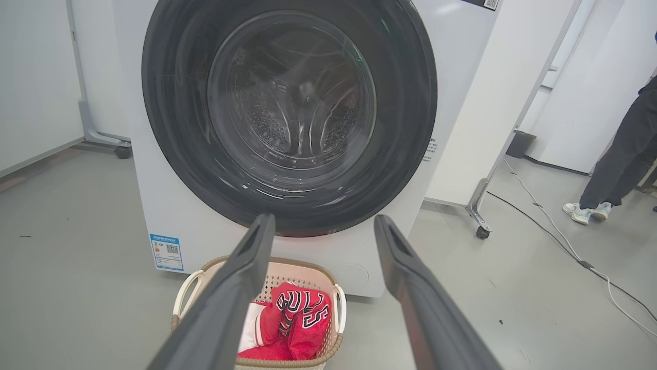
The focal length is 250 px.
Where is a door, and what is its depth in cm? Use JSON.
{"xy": [169, 103], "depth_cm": 36.7}
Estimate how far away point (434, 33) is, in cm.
35.7
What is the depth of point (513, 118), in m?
0.892
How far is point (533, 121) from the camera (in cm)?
243.2
